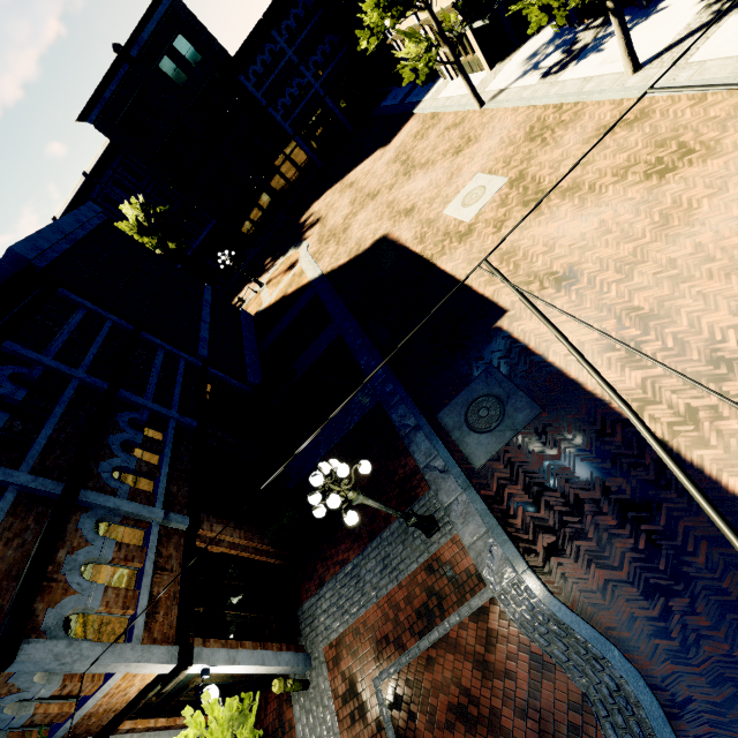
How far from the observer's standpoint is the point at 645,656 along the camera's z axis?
17.7 ft

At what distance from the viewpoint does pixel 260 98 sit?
29.8 meters

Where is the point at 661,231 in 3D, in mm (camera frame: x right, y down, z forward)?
(6734, -3174, 8500)

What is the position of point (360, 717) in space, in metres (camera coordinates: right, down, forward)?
(-0.18, 7.16, 7.58)

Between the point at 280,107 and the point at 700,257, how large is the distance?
33243 millimetres

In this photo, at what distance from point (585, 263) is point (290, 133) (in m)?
30.8

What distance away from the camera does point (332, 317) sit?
56.4ft

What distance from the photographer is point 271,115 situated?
103ft

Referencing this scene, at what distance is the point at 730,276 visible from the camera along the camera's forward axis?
7.09m

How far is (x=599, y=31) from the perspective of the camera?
13984 mm

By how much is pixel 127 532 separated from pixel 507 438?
8.98 meters

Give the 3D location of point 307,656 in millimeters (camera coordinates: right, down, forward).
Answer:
(-1499, 6993, 8969)

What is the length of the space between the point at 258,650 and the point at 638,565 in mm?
7809

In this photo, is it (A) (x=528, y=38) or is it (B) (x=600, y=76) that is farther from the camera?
(A) (x=528, y=38)

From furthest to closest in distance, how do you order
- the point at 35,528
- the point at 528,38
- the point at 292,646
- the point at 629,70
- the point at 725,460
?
the point at 528,38 > the point at 629,70 > the point at 292,646 > the point at 35,528 > the point at 725,460

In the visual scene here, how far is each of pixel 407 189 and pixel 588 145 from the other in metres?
9.16

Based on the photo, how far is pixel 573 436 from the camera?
24.9ft

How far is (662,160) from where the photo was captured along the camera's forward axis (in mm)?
9414

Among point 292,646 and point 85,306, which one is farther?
point 85,306

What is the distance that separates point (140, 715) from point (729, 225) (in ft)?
53.2

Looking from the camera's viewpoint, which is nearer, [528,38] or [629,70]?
[629,70]

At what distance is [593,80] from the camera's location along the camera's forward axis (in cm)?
1276

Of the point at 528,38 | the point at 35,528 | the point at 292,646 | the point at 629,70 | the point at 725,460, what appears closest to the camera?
the point at 725,460
